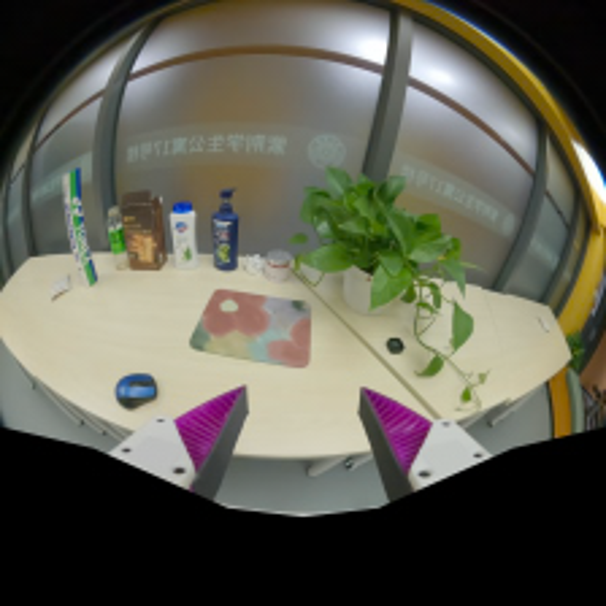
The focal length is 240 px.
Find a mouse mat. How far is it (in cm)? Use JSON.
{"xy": [258, 328], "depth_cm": 52.5}
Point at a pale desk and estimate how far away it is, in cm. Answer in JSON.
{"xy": [109, 331], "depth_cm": 41.9}
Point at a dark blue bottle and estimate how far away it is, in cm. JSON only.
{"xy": [225, 225], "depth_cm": 58.6}
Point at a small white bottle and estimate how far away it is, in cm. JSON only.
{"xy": [185, 231], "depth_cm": 58.0}
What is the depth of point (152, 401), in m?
0.335
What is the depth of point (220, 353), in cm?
45.3
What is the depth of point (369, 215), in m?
0.446
